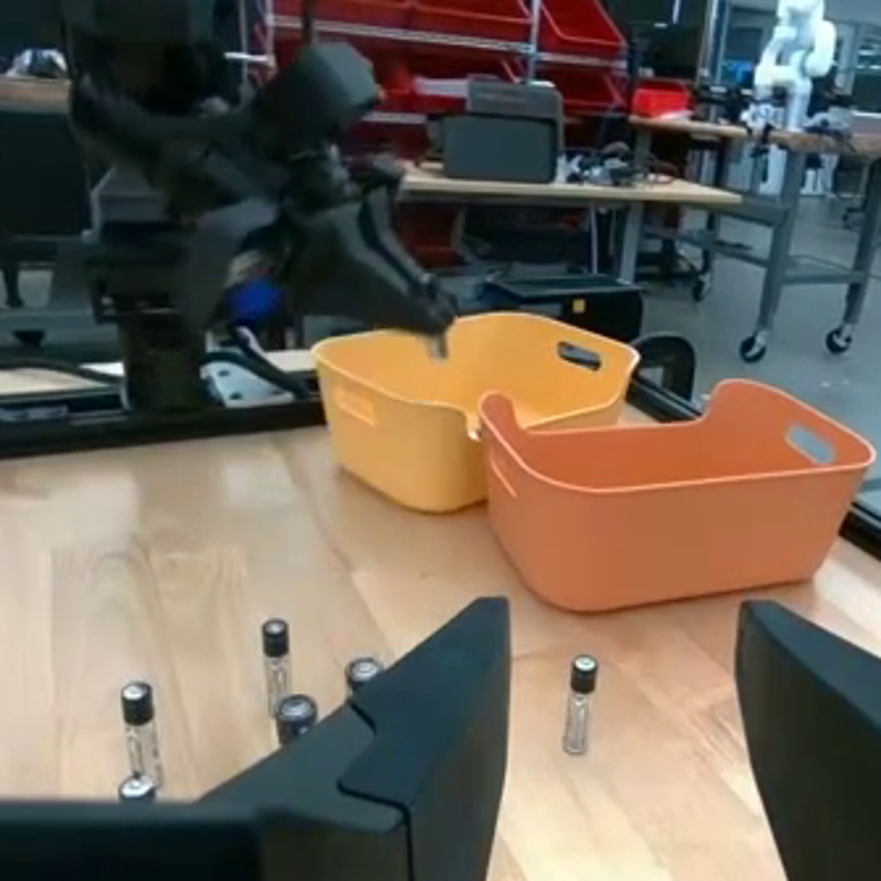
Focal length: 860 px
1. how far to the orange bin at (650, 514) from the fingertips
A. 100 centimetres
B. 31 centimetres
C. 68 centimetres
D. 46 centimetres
B
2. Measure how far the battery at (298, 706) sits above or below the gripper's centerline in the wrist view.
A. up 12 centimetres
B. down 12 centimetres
B
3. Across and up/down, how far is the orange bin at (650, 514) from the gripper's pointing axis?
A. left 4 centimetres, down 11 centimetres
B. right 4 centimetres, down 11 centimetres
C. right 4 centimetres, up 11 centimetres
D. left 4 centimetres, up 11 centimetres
B
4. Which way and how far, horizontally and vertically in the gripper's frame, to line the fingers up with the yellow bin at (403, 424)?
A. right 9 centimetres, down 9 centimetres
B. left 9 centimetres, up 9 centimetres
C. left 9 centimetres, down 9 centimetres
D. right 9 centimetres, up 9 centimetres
C
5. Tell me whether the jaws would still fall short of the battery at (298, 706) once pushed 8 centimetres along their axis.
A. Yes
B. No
A
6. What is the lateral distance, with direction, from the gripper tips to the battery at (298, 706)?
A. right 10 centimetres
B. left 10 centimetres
B
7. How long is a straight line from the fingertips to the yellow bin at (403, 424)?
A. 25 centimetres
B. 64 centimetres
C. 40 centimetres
C
